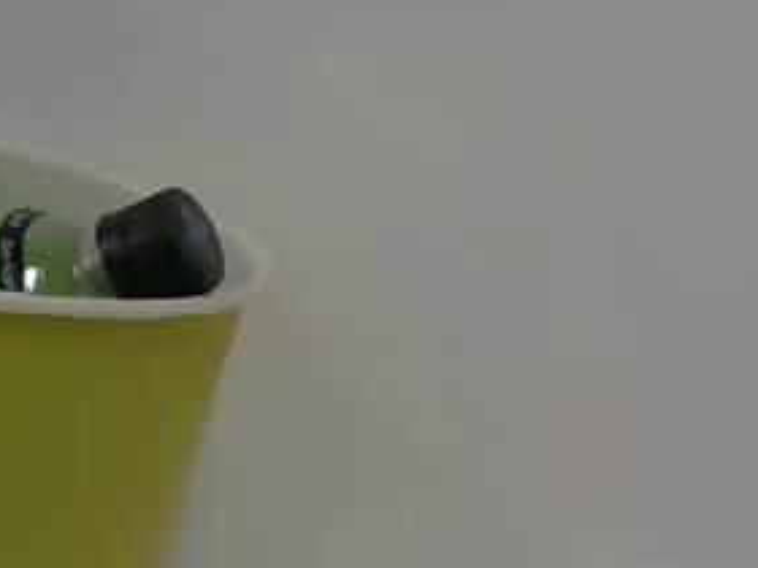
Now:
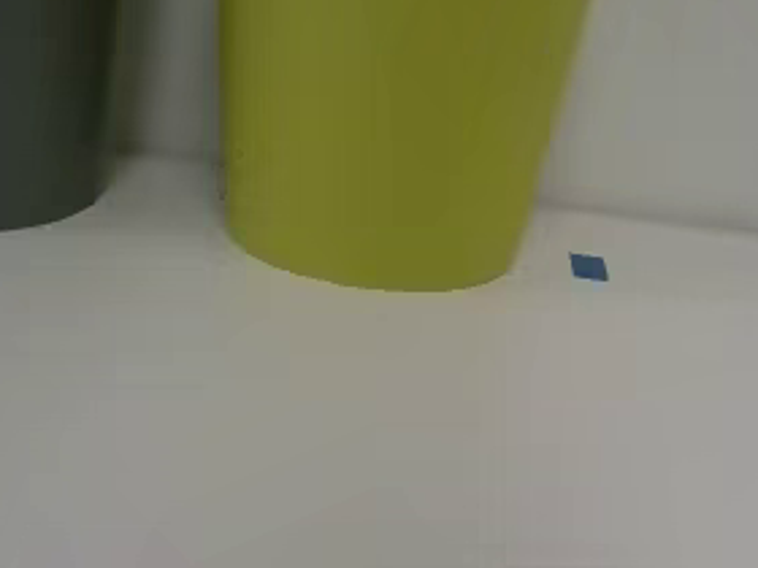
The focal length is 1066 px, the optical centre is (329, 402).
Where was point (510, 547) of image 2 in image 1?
out of view
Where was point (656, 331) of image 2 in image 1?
out of view
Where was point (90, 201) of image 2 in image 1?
out of view
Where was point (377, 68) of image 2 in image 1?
out of view
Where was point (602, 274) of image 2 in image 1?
out of view
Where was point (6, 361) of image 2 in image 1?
out of view
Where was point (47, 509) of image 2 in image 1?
out of view
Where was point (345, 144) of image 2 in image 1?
out of view
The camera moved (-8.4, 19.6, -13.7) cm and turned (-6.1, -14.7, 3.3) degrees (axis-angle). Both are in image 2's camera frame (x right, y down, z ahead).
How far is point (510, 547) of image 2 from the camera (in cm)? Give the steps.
Match in image 1: out of view, so can't triangulate
Depth ≈ 33.1 cm
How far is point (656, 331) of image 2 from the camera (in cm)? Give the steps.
Match in image 1: out of view, so can't triangulate
Depth ≈ 50.3 cm
